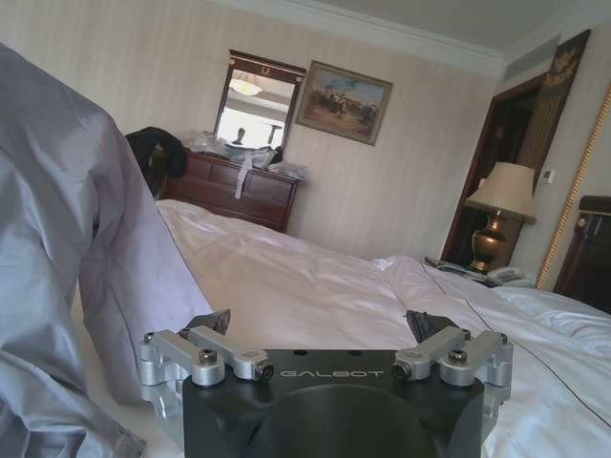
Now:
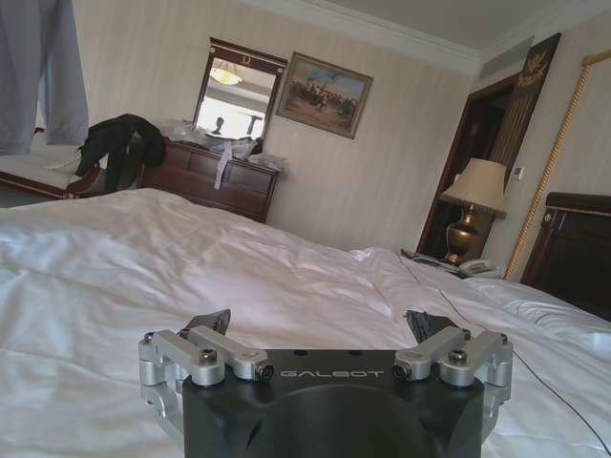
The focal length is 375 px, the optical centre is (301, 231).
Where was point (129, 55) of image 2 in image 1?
[152, 70]
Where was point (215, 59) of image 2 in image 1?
[234, 71]
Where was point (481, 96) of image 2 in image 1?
[506, 98]
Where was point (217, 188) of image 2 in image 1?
[237, 198]
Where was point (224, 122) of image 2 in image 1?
[246, 132]
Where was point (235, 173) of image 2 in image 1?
[255, 182]
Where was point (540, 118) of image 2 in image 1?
[570, 119]
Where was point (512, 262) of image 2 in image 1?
[543, 270]
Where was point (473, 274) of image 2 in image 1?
[502, 282]
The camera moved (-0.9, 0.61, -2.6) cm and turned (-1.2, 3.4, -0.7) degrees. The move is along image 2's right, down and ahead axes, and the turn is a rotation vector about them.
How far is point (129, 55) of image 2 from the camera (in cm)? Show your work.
Match in image 1: (152, 70)
Lens distortion: small
With the camera's turn undone = (152, 70) rotated by (1.2, -3.4, 0.7) degrees = (126, 54)
Disparity in x = 126 − 129 = -3 px, too small to triangulate
Depth by eye ≈ 353.8 cm
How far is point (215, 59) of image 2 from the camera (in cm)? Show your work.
Match in image 1: (234, 71)
Lens distortion: small
With the camera's turn undone = (234, 71) rotated by (1.2, -3.4, 0.7) degrees = (212, 59)
Disparity in x = 212 − 215 = -3 px, too small to triangulate
Depth by eye ≈ 352.5 cm
